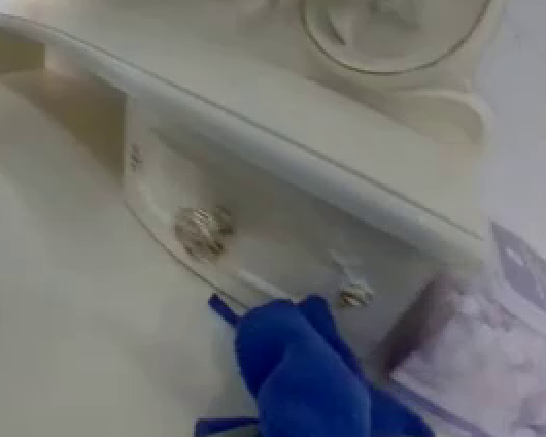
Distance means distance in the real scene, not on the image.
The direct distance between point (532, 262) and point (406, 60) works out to 5.8 inches.
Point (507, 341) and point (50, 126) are 14.4 inches apart.
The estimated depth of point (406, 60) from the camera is 7.0 inches.
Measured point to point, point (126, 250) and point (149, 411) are 3.6 inches apart.
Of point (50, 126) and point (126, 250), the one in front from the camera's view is point (126, 250).
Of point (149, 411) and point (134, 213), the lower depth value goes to point (149, 411).
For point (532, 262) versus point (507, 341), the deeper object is point (532, 262).
